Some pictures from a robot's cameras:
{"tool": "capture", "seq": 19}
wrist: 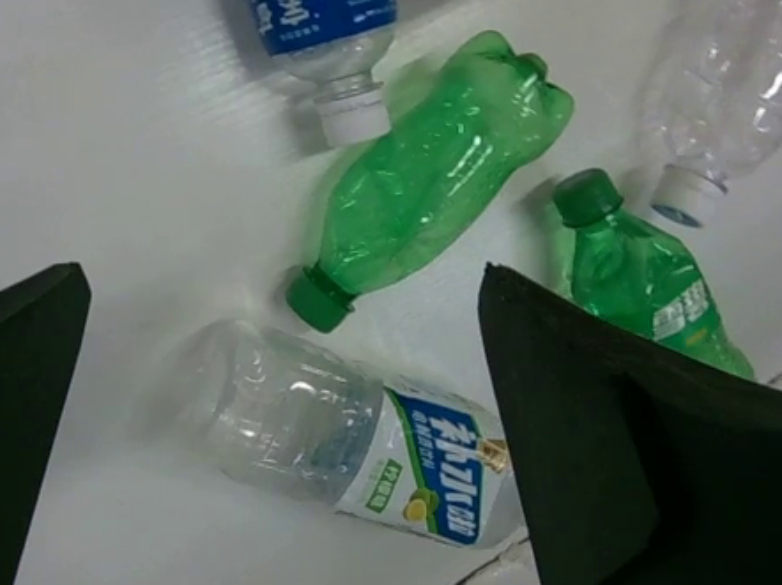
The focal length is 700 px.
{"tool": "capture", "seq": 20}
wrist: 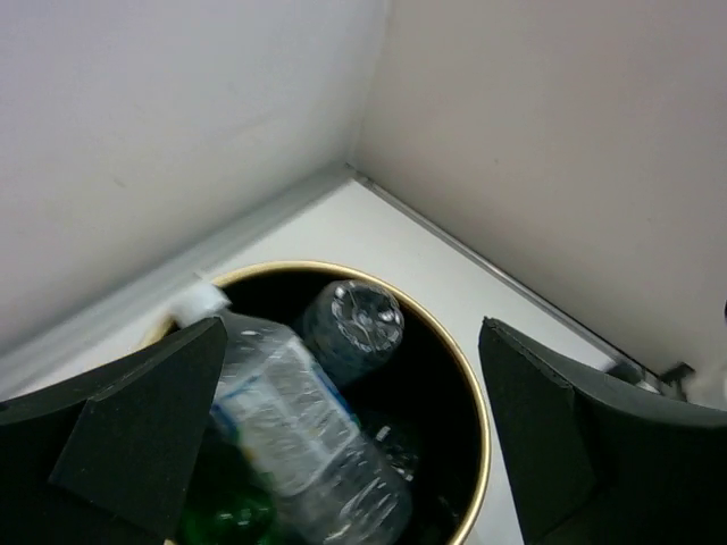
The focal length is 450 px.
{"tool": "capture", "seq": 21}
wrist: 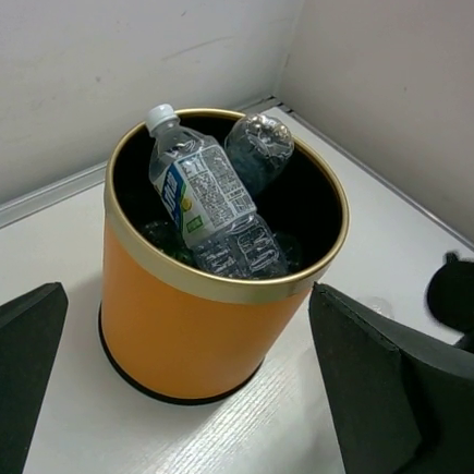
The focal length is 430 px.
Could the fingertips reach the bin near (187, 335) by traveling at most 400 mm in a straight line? yes
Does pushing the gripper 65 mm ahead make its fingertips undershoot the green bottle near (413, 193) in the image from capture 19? yes
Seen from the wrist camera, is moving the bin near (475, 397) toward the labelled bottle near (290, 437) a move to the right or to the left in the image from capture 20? left
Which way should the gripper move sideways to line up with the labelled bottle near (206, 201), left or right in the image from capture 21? right
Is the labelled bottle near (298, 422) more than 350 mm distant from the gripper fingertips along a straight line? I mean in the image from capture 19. no
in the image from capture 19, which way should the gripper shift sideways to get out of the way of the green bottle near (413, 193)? left
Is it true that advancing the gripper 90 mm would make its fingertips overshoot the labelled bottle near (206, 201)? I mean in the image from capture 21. no
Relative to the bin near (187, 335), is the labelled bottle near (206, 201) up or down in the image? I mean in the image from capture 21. up
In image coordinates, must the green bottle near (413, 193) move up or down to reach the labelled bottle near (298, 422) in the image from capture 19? down
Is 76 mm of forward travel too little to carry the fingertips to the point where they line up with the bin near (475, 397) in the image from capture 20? no
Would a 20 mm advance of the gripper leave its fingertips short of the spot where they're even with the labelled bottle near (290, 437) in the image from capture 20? no
